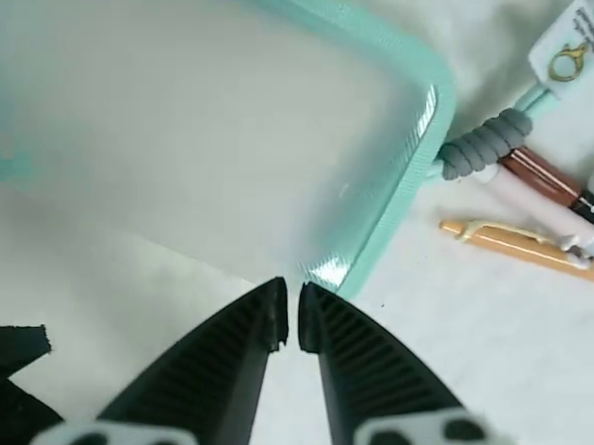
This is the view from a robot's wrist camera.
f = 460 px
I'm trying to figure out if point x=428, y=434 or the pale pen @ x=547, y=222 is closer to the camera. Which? Point x=428, y=434.
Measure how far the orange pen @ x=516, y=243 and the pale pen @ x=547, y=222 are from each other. 1.8 centimeters.
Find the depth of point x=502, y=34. 19.2 centimeters.
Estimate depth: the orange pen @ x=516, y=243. 22.4 centimeters.
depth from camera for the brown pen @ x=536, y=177 20.8 centimeters.
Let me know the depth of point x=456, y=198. 22.3 centimeters.
